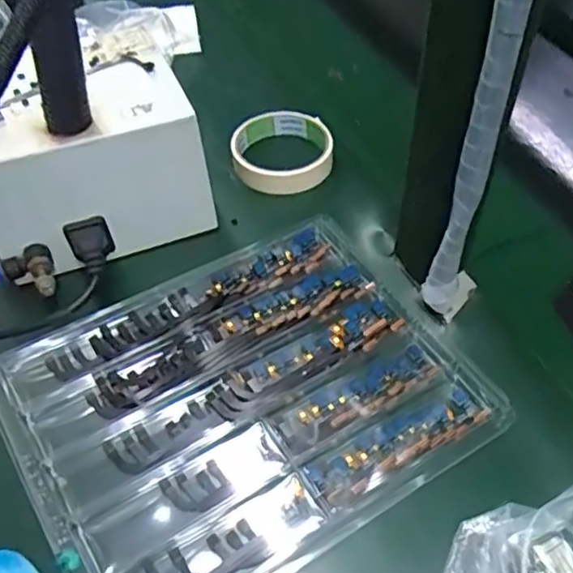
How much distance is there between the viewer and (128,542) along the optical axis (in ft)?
1.125

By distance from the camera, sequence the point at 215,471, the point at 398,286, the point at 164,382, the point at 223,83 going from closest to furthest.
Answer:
the point at 215,471
the point at 164,382
the point at 398,286
the point at 223,83

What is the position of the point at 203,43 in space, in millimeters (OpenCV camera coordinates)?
(-86, -256, 707)

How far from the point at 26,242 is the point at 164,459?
0.190 meters

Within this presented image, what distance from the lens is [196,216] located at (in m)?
0.492

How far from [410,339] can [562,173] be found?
25.1cm

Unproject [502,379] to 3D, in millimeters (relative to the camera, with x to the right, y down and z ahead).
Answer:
(148, 64, 404)

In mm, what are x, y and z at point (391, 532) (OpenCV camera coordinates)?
(61, 144, 339)

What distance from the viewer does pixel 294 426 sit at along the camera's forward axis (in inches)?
15.24

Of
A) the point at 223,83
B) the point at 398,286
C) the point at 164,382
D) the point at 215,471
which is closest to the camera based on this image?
the point at 215,471

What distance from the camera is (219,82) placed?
698 millimetres

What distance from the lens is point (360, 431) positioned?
37.8 centimetres

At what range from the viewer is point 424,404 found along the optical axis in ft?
1.282

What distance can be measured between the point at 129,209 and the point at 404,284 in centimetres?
20.9

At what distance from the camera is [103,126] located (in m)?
0.431

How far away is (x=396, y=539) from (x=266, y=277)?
0.701ft

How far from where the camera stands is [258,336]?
42.8 centimetres

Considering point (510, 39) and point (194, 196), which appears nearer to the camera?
point (510, 39)

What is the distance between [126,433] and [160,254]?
16.4 cm

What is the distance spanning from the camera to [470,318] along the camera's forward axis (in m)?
0.440

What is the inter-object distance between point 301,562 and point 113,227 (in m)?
0.279

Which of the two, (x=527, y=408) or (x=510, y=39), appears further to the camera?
(x=527, y=408)

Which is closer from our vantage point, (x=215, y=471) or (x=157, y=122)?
(x=215, y=471)
